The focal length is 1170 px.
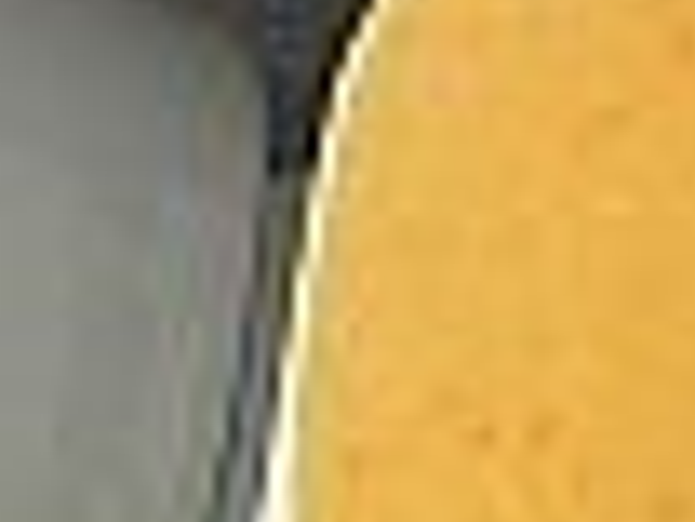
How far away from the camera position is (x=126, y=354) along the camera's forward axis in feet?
1.191

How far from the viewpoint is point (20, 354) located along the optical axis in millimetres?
357

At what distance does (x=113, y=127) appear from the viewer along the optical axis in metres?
0.368

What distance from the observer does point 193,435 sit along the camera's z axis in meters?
0.364

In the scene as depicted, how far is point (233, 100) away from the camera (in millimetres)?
378

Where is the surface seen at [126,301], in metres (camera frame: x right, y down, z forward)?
(-0.062, 0.012, 0.364)

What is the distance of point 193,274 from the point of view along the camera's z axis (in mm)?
369

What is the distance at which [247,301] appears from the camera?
1.217 feet

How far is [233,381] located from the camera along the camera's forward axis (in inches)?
14.48

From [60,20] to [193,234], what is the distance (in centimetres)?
7.1

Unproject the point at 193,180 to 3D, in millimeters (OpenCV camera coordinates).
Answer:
(-44, -24, 372)

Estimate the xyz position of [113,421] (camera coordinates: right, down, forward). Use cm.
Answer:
(-6.5, 4.7, 36.0)

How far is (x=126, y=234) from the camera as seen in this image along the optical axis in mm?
366
